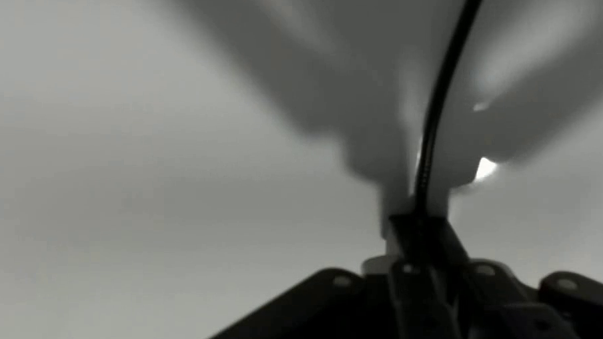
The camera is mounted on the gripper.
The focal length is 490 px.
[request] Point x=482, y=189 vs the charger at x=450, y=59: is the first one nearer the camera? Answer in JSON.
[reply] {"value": false}
